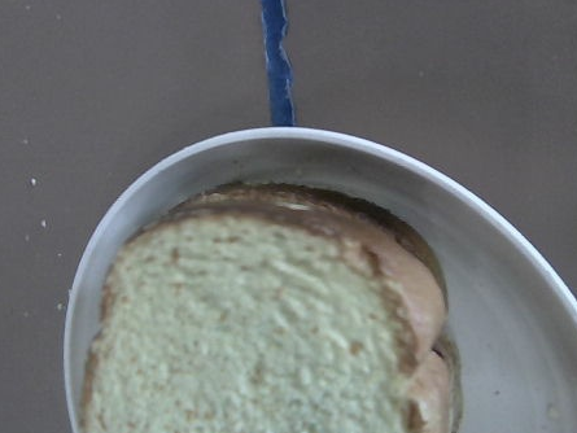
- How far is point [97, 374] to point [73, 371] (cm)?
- 6.5 cm
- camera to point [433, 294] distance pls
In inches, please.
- 6.6 in
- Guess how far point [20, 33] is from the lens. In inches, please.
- 10.3 in
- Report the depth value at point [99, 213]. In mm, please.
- 258 mm
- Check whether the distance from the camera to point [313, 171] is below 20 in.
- Yep
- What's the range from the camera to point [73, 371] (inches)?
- 9.6 in
